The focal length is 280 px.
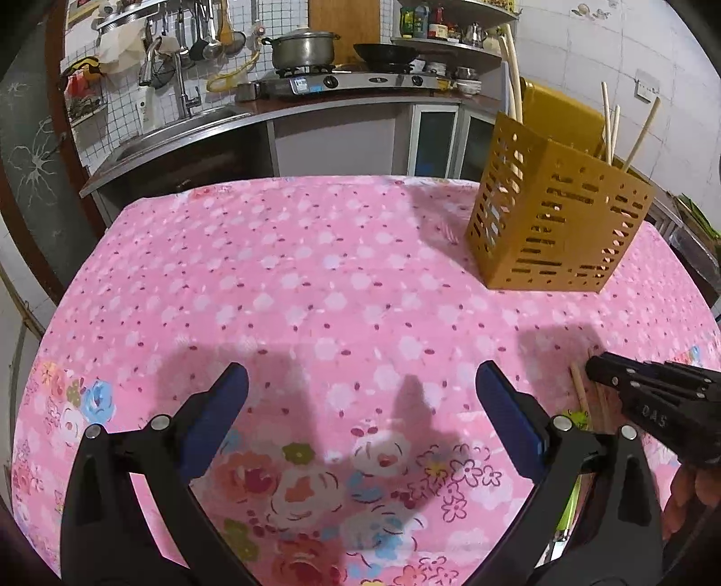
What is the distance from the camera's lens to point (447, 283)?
0.695 feet

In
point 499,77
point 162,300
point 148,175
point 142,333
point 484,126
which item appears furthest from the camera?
point 499,77

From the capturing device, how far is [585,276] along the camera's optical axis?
0.655 ft

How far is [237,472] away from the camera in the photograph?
113mm

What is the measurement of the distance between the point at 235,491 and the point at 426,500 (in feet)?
0.33

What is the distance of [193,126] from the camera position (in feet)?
2.22

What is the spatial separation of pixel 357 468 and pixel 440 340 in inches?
3.83

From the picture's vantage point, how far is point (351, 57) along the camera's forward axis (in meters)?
1.09

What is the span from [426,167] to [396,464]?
133.7cm

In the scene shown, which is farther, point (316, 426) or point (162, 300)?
point (162, 300)

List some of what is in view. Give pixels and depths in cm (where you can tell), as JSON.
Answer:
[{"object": "pink floral tablecloth", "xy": [315, 279], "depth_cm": 21.0}, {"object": "yellow slotted utensil holder", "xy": [554, 216], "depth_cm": 15.8}, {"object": "sink", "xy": [180, 130]}, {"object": "gas stove", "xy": [351, 81], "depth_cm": 80.7}]

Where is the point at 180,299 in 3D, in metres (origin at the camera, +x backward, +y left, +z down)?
(-0.191, 0.144, 0.010)

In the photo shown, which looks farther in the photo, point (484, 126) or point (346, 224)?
point (484, 126)

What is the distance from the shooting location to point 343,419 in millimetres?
140

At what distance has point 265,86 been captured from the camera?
2.879 feet

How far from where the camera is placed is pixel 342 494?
0.365ft

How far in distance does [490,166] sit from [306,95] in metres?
0.86

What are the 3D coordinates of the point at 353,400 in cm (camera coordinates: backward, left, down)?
(-14.8, 0.4, 6.4)
